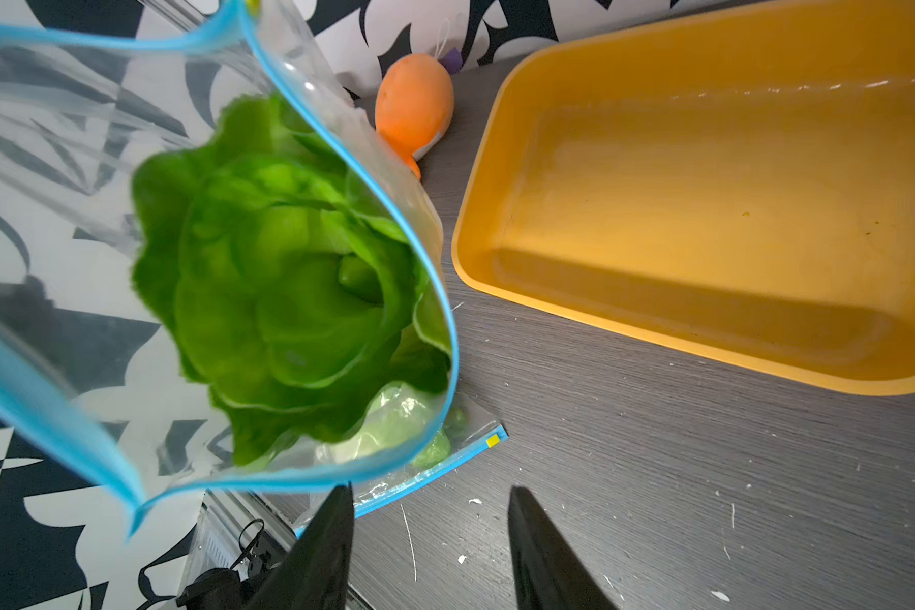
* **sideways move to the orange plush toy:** left 0.034 metres
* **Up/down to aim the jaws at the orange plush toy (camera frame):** up
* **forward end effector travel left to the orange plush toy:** 0.428 metres
